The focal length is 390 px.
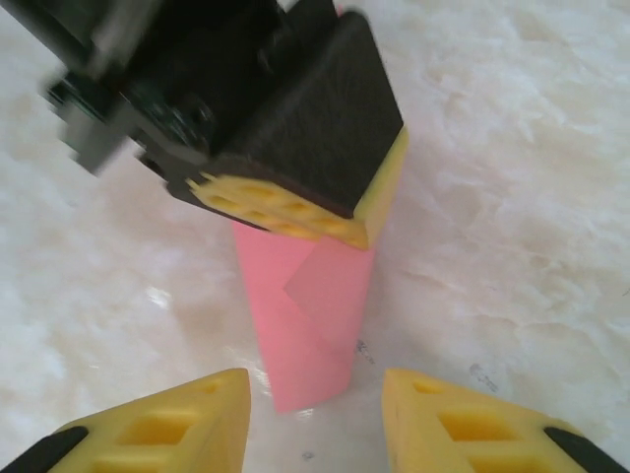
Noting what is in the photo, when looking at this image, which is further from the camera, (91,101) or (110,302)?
(110,302)

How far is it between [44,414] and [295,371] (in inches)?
4.37

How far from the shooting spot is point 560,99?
0.246m

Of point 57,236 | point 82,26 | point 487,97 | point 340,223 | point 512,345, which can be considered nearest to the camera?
point 82,26

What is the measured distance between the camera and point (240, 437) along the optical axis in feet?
0.279

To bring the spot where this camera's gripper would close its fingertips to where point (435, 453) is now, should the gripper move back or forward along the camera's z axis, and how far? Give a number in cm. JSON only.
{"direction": "back", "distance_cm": 3.6}

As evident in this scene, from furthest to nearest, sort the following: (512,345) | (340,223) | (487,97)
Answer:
(487,97) > (512,345) > (340,223)

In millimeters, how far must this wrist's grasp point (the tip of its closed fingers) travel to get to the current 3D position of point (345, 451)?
87

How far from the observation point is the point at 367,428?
165 mm

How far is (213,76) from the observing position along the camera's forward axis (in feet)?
0.228

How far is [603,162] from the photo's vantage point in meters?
0.225

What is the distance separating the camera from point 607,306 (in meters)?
0.188

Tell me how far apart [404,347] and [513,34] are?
0.237 meters

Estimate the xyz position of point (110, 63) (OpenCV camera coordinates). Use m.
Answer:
(-0.035, -0.031, 0.066)

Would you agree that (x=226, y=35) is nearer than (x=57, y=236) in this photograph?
Yes

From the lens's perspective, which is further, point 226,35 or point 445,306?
point 445,306

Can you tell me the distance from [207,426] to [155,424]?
1.4 centimetres

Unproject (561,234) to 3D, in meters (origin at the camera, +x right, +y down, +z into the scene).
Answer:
(0.131, -0.004, 0.205)

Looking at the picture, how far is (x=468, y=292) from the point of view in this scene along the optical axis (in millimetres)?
191

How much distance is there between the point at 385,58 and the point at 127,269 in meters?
0.209

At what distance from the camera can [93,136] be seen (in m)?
0.089

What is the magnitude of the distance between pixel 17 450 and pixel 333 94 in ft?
0.632

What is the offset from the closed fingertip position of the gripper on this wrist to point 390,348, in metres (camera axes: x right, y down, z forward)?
(0.034, 0.014, 0.086)

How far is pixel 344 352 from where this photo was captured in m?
0.177

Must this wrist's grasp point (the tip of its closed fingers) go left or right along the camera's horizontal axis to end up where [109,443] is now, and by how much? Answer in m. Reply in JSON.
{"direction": "left", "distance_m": 0.033}

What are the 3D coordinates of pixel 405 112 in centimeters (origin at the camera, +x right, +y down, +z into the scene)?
(5.6, -7.9, 24.0)
